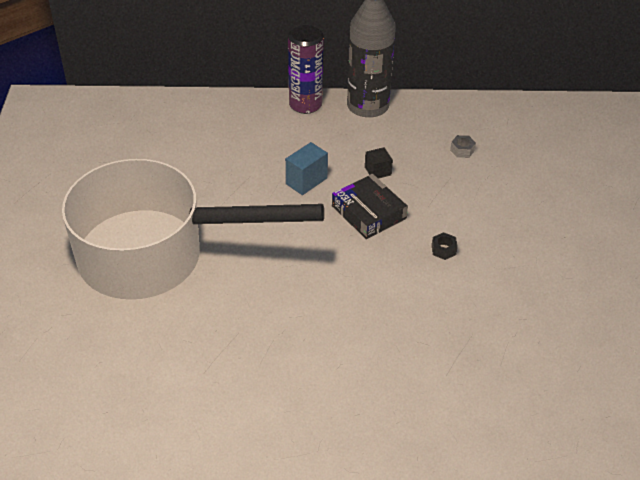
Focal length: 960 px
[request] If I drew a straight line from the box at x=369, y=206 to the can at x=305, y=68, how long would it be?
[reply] 26cm.
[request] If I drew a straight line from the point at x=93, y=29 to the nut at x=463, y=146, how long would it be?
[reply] 81cm.
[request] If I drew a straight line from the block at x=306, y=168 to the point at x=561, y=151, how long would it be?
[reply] 40cm.
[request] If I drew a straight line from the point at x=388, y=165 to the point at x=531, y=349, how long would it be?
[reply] 36cm.
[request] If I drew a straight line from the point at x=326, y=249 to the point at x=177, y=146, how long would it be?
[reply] 31cm.
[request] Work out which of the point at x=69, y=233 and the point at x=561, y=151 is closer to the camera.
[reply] The point at x=69, y=233.
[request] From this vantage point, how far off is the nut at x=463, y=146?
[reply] 146cm.
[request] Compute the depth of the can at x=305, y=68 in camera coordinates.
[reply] 144cm.
